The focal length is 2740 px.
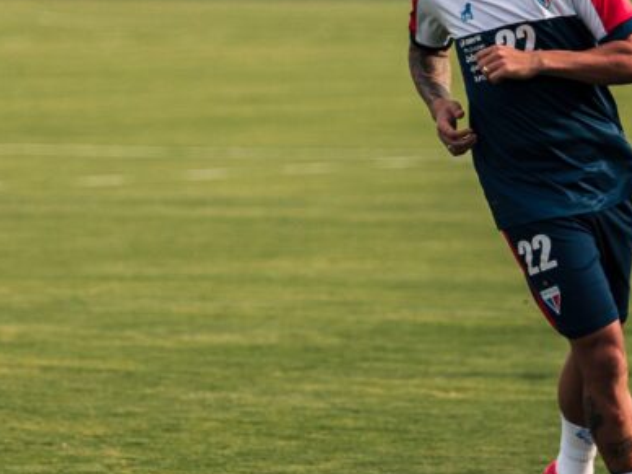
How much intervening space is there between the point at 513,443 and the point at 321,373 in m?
1.51

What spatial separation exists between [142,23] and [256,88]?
12.2m

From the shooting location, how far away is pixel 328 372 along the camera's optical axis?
10.4 m

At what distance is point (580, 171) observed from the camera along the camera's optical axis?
7.11 m

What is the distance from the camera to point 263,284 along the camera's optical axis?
12869 millimetres

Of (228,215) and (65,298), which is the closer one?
(65,298)

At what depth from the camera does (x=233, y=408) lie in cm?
965

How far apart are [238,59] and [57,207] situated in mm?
14353

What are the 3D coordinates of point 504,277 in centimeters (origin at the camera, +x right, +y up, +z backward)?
(90, -19, -1310)

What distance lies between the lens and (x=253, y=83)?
87.5 ft

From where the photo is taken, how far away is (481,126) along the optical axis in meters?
7.21

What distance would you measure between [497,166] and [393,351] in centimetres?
384

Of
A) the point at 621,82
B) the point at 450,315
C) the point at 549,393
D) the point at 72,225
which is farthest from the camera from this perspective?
the point at 72,225

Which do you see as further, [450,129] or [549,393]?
[549,393]

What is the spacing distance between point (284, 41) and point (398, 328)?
22152mm

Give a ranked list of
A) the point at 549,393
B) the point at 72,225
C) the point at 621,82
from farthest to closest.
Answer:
the point at 72,225 → the point at 549,393 → the point at 621,82

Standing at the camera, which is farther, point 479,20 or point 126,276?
point 126,276

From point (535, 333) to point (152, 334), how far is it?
5.22 ft

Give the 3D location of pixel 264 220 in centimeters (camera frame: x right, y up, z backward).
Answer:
(-29, 9, -1546)

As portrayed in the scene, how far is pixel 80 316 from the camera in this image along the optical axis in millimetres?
11863

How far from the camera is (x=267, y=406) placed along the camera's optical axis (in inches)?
381

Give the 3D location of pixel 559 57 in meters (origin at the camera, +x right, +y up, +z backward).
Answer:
(0.62, 0.46, -6.96)

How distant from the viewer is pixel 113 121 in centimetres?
2254
